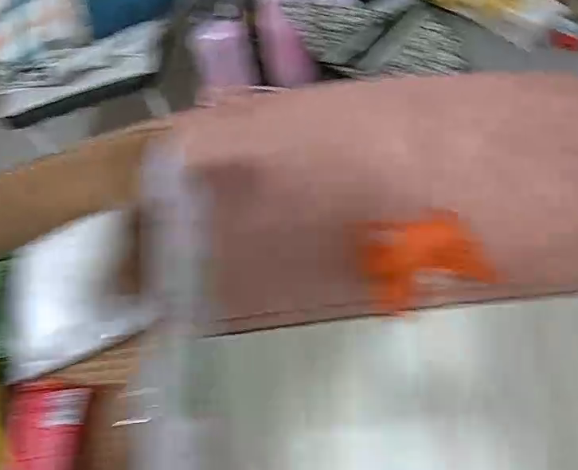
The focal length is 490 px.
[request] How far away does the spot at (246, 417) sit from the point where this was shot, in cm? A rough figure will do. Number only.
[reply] 33
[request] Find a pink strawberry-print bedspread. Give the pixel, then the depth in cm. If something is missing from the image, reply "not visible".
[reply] not visible
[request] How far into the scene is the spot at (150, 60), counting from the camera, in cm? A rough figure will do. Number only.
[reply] 103
